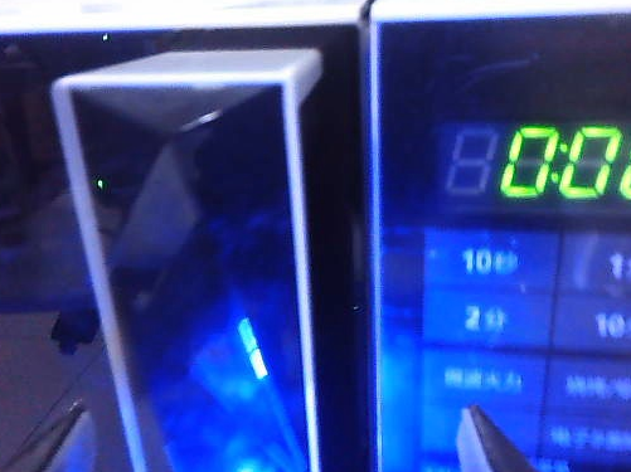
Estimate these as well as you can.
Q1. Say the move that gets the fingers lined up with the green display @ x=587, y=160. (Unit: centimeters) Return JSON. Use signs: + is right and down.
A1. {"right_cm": 5.9, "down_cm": -2.8}

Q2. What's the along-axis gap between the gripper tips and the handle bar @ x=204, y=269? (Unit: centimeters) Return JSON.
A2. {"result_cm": 1.5}

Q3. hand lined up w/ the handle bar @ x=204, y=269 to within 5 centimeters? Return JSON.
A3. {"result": true}

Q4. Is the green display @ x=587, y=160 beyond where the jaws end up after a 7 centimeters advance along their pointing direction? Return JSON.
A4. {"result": false}

